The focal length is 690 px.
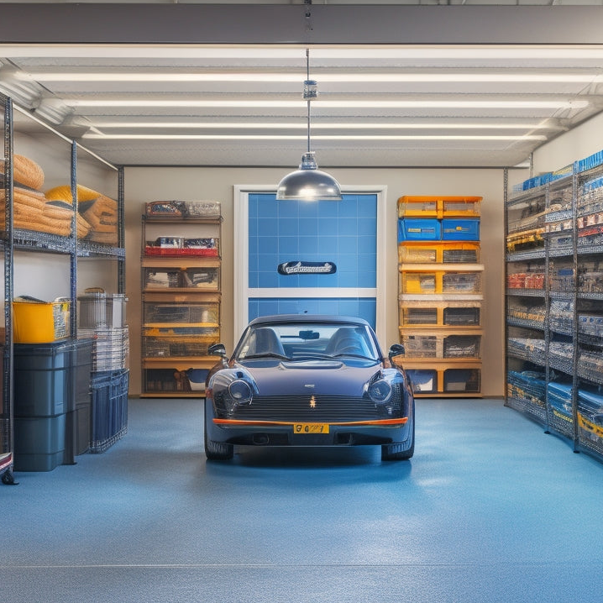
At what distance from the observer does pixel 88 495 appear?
474 cm

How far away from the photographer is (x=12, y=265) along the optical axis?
200 inches

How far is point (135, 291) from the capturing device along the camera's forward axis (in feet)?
31.1

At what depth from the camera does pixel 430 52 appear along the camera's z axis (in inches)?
191

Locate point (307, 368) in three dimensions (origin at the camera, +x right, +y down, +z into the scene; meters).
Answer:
(0.05, 0.54, 5.56)

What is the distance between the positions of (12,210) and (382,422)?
10.5 feet

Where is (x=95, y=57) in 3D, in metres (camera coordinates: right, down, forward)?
(-1.65, -1.95, 5.49)

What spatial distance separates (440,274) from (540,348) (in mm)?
1992

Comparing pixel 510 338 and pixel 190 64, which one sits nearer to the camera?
pixel 190 64

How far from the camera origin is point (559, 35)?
14.3ft

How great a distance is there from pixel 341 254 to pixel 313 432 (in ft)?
15.0

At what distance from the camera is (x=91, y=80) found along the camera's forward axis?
593 centimetres

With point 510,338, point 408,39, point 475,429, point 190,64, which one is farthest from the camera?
point 510,338

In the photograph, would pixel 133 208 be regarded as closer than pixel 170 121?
No

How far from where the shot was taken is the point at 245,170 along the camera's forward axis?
9461mm

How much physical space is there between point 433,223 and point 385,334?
164 cm

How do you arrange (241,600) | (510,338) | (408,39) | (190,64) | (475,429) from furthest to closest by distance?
(510,338)
(475,429)
(190,64)
(408,39)
(241,600)

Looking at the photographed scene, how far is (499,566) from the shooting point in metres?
3.39

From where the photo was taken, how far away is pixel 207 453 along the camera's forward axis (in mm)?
5656

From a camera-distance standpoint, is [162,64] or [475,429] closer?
[162,64]

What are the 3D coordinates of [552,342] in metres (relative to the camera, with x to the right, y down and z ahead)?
(2.65, 0.43, 7.23)

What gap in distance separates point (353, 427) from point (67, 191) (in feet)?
11.5

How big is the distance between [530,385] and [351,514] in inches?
165
